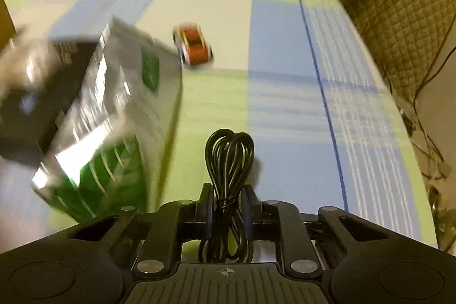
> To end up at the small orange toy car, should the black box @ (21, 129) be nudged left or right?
right
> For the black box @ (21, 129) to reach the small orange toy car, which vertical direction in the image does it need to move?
up
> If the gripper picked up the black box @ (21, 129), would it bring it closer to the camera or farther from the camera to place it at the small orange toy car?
farther
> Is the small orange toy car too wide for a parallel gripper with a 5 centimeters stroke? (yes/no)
no
